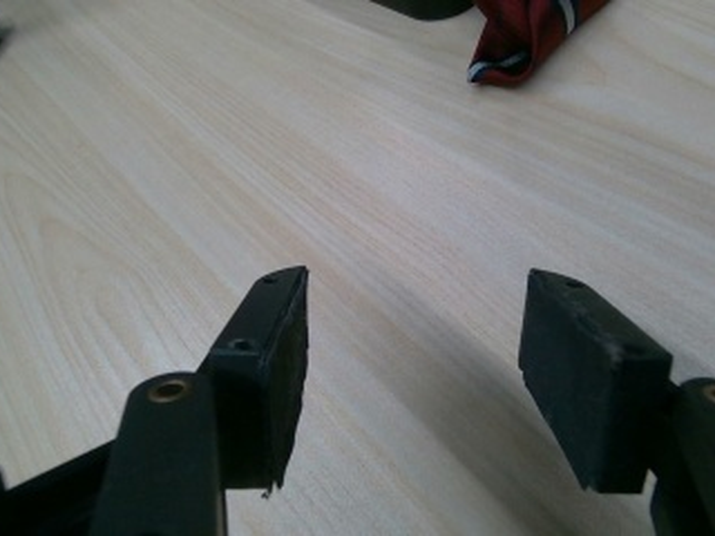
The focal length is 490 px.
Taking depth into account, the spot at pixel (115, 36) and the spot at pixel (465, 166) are 0.198 m apart.
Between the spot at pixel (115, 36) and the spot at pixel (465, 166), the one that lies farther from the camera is the spot at pixel (115, 36).
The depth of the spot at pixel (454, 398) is 0.131 m.
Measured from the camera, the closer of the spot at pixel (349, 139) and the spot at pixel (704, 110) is the spot at pixel (704, 110).
